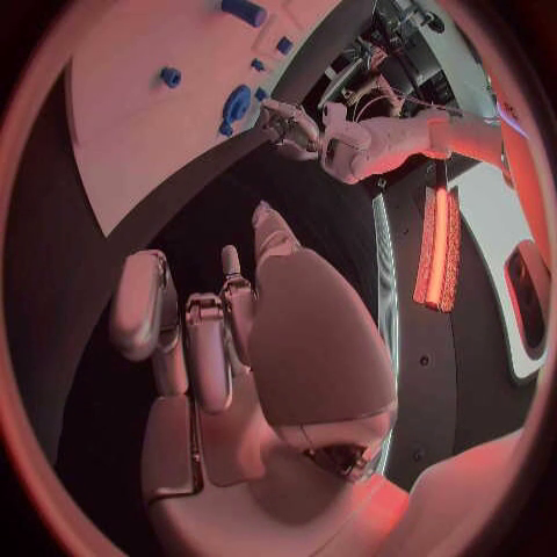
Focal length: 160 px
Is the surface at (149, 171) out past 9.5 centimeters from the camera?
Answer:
Yep.
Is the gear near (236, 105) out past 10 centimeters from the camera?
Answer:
Yep.
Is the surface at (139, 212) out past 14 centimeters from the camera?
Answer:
Yep.
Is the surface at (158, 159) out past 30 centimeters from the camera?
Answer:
Nope.
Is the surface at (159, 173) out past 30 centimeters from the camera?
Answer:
Nope.
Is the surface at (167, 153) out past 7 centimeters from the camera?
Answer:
Yep.
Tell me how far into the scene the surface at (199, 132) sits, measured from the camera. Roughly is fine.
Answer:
18 centimeters.
